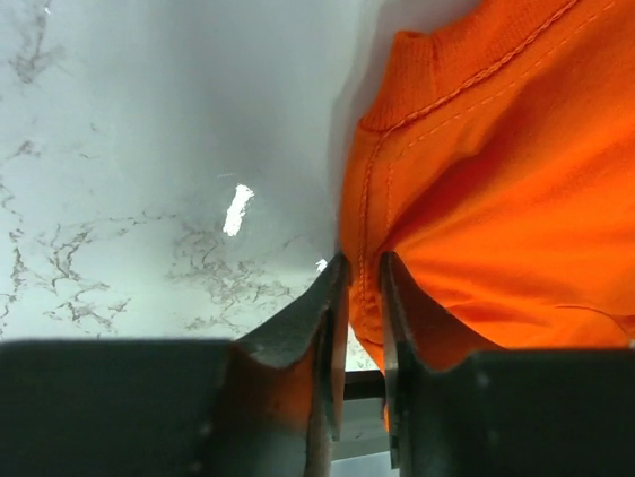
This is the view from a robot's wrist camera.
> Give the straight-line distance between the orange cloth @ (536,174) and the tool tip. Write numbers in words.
Six centimetres
